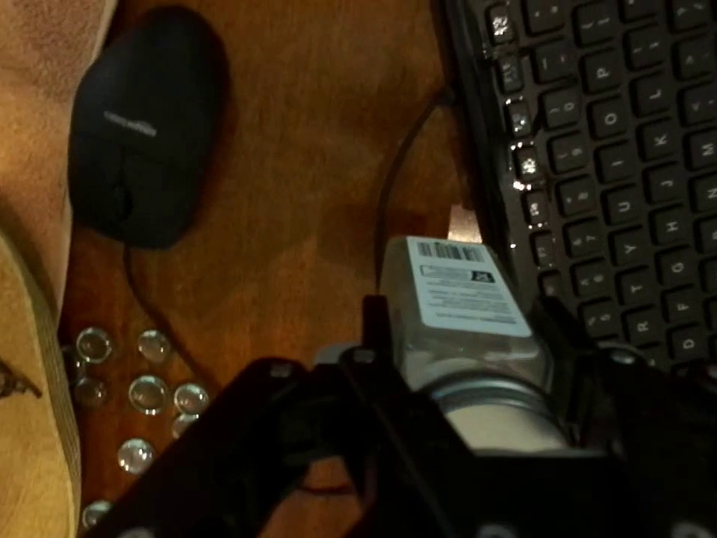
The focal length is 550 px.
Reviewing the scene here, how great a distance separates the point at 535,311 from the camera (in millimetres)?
163

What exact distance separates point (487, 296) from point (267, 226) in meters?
0.13

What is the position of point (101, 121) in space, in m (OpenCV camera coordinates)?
(-0.108, -0.062, 0.232)

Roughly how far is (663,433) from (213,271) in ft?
0.73

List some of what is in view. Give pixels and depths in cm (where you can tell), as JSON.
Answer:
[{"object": "straw hat", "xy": [3, 314], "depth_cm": 26.4}, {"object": "clear beads", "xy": [148, 394]}, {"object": "cord", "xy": [387, 187]}, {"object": "bench", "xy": [293, 172], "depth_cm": 25.9}, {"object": "keyboard", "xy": [652, 195], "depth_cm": 23.6}, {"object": "mouse", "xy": [148, 127], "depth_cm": 23.2}]

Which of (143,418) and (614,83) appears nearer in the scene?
(614,83)

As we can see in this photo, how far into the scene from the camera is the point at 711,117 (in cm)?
22.7

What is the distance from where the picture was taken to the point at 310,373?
4.91 inches

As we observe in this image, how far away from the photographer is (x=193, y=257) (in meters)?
0.27

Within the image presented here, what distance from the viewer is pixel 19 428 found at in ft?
0.93

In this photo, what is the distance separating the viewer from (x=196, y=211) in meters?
0.27

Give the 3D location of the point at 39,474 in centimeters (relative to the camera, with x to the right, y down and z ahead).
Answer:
(-16.8, 10.8, 28.8)

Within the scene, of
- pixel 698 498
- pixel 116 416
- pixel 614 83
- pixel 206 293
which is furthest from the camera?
pixel 116 416

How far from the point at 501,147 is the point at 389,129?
5.2 cm

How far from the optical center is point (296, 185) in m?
0.26

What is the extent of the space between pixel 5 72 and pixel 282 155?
127 mm

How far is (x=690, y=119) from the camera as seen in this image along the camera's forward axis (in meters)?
0.23

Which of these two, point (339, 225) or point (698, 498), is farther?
point (339, 225)
